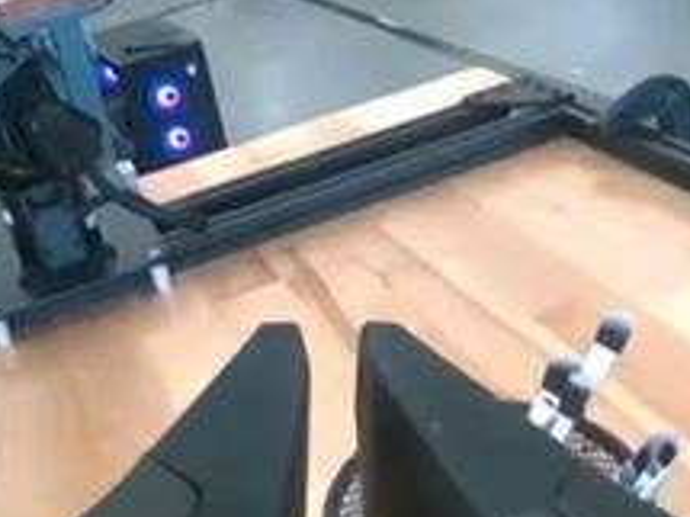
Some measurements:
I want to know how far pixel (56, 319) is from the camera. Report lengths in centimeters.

Approximately 69.6 centimeters.

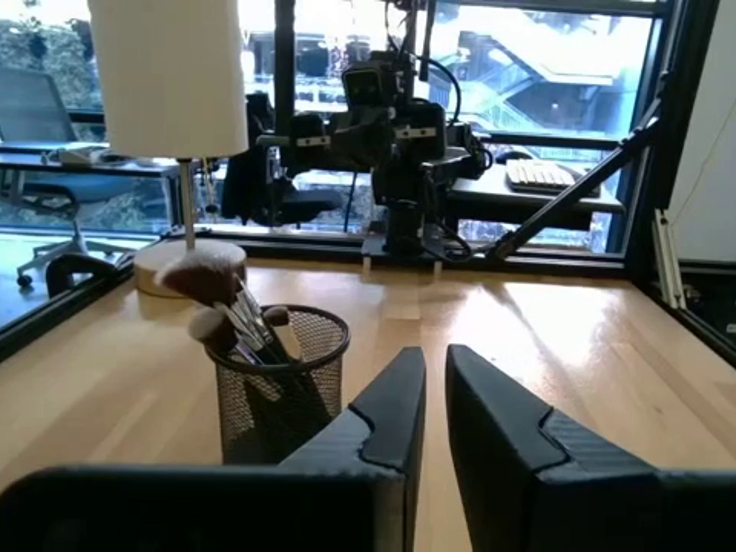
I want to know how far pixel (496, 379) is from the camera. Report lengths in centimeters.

Approximately 8.3 centimeters.

